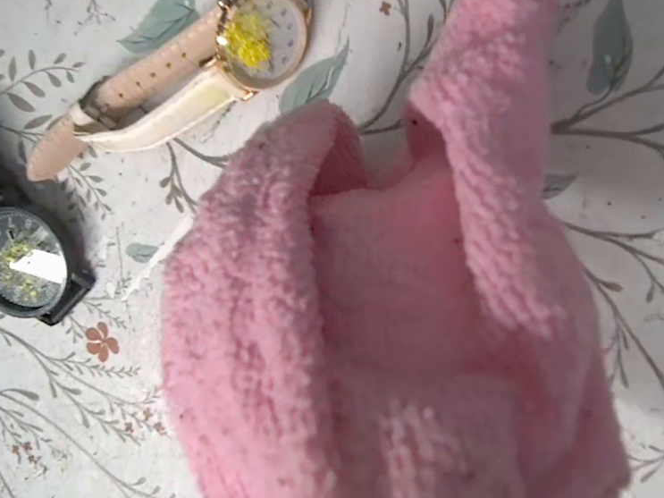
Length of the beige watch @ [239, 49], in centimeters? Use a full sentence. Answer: The span of the beige watch @ [239, 49] along its longest direction is 12 cm.
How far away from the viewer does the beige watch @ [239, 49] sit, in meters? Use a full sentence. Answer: The beige watch @ [239, 49] sits 0.19 m from the camera.
